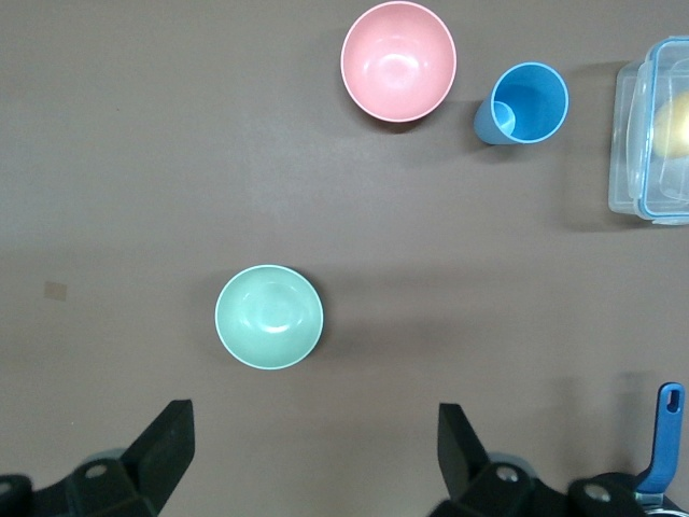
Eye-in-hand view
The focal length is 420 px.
Q1. Please tell me the depth of the bowl located at 269,309 as seen from the camera. Tell me briefly.
A1. Roughly 0.567 m.

Q2. the bowl located at 269,309 how wide
Tell me briefly.
A2. That'd be about 0.136 m.

